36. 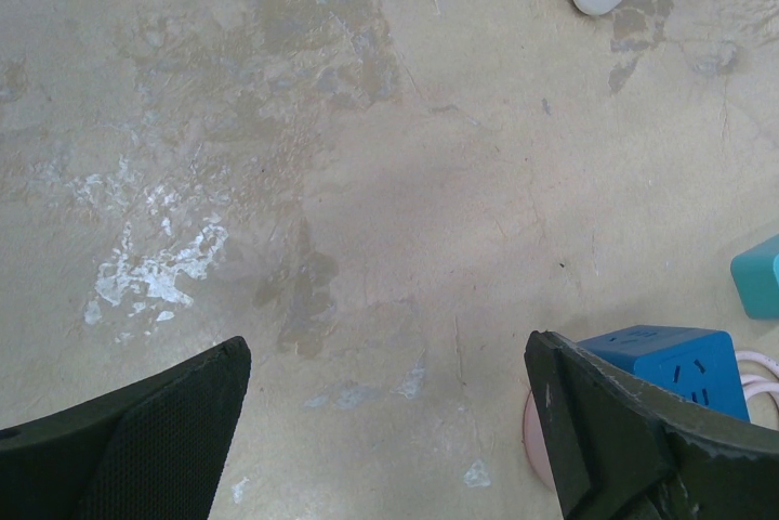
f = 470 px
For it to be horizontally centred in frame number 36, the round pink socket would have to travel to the left.
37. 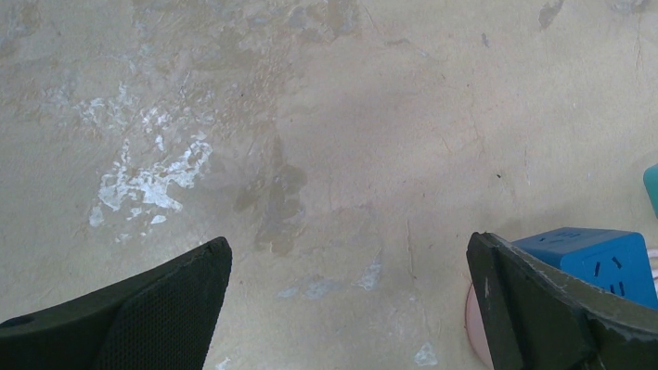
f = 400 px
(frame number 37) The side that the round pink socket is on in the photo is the right.
